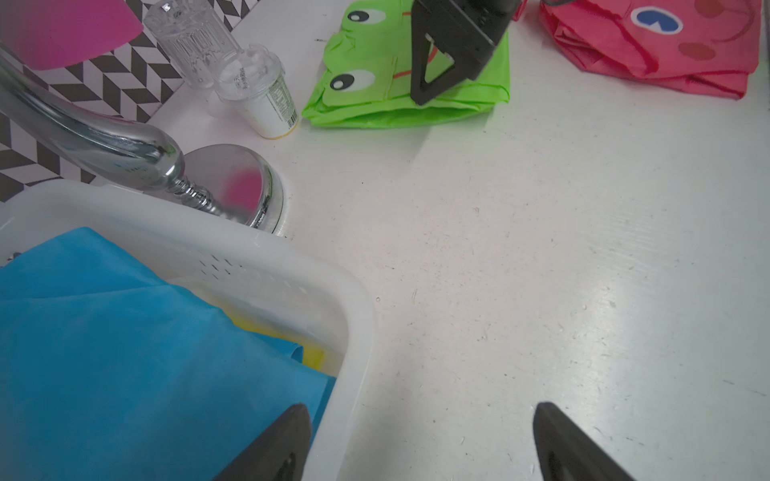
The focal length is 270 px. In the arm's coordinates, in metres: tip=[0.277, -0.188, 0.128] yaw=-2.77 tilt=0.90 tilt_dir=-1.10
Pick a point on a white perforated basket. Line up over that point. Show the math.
White perforated basket: pixel (359, 300)
Where the gripper would land: (419, 390)
Error right in the picture ≈ -0.023 m
Error up in the picture ≈ 0.041 m
Picture right, in the arm's axes = (cos(yaw), sin(yaw)) = (cos(-2.77), sin(-2.77)) = (-0.932, -0.363)
Picture up, in the arm's axes = (-sin(yaw), cos(yaw)) = (0.363, -0.932)
Move = error right * picture right + error up * picture up = -0.023 * (-0.932, -0.363) + 0.041 * (0.363, -0.932) = (0.036, -0.030) m
Goal = tip + move = (0.277, -0.188) + (0.036, -0.030) = (0.313, -0.218) m
Length of the move = sqrt(0.036^2 + (-0.030)^2) = 0.047 m
Lined up before the move (within 0.02 m)? 0.047 >= 0.02, so no
